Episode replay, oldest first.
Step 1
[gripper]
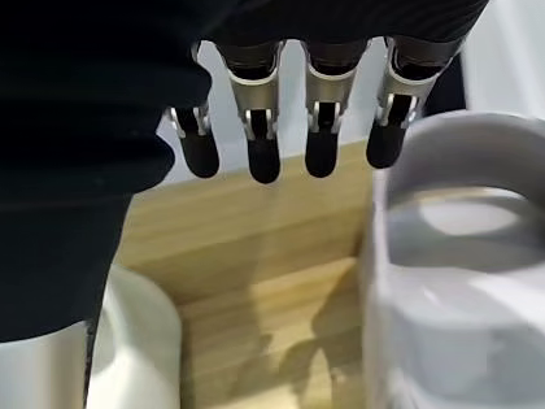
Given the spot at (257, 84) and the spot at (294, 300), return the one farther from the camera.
spot at (294, 300)
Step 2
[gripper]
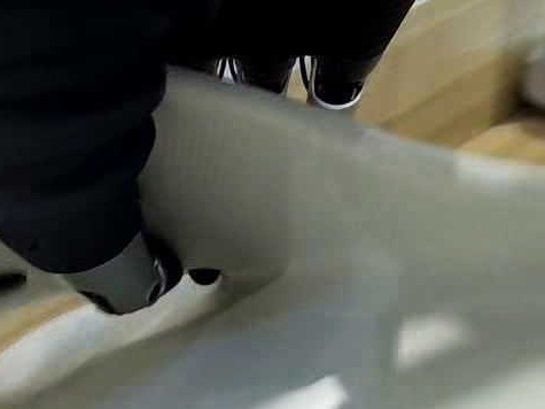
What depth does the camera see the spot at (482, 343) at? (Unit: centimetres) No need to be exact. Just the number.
11
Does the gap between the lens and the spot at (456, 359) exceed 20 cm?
Nope.
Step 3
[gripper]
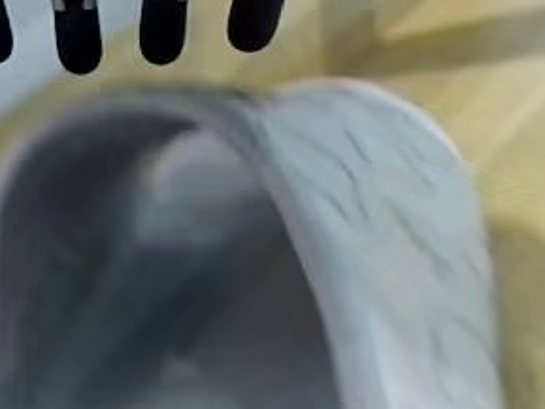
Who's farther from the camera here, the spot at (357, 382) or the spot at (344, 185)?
spot at (344, 185)
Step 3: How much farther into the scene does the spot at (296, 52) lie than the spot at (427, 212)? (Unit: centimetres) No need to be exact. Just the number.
24
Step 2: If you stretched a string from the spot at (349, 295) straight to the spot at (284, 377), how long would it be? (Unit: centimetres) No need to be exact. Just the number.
3
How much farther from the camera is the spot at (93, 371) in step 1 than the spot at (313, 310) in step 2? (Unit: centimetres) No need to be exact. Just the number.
7
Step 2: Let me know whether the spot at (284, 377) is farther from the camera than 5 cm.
Yep.
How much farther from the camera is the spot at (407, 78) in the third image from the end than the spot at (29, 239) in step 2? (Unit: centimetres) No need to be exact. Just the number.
6
